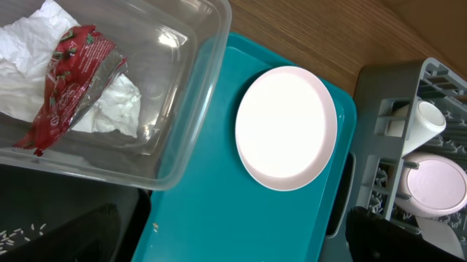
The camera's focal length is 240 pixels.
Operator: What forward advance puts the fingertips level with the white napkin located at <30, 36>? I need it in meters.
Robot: 0.161 meters more.
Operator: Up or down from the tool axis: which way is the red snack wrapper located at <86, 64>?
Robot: You'd move up.
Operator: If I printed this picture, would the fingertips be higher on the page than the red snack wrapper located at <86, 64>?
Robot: No.
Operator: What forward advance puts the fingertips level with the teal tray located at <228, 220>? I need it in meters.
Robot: 0.184 meters more.
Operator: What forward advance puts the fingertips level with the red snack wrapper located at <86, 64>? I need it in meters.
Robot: 0.146 meters more.
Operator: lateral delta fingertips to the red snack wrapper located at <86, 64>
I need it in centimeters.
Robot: It's 13.3 centimeters left.
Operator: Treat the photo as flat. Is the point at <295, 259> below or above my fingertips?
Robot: The point at <295, 259> appears below the fingertips in the photo.
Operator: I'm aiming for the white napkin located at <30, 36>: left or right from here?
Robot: Going by the photo, left.
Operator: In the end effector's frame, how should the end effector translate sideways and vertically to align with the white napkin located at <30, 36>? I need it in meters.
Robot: Move the gripper 0.188 meters left and 0.056 meters up.
